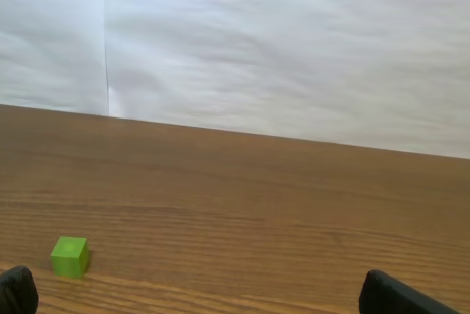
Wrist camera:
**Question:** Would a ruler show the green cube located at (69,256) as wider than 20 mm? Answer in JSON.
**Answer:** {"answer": true}

